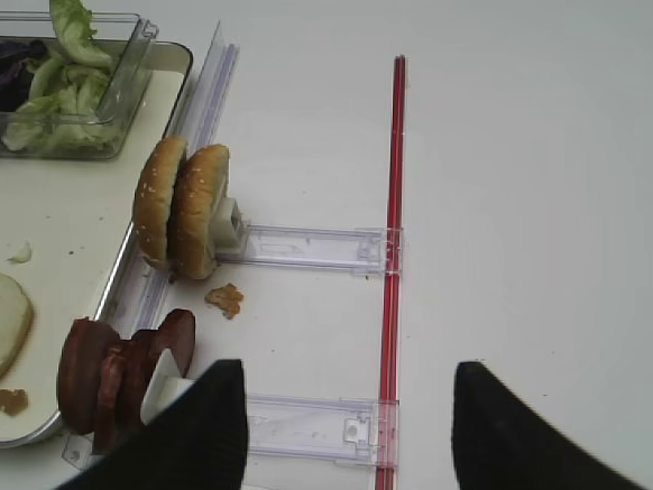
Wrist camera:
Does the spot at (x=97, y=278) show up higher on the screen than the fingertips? Yes.
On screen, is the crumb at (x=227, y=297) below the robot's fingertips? No.
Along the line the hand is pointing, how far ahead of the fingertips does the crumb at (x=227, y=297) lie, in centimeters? Approximately 24.1 centimeters.
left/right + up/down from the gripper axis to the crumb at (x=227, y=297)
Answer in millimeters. 83 millimeters left / 94 millimeters down.
